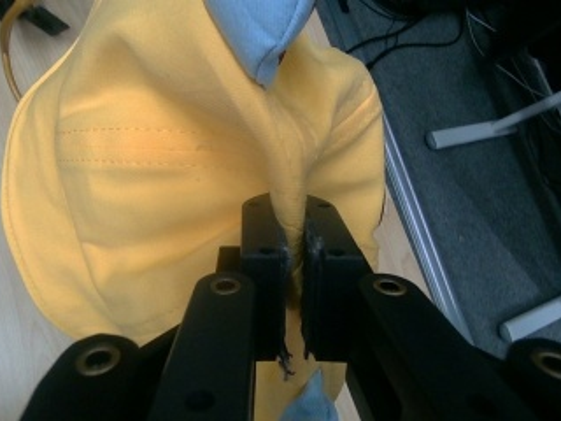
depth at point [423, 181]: 145 cm
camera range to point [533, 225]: 165 cm
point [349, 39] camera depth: 146 cm
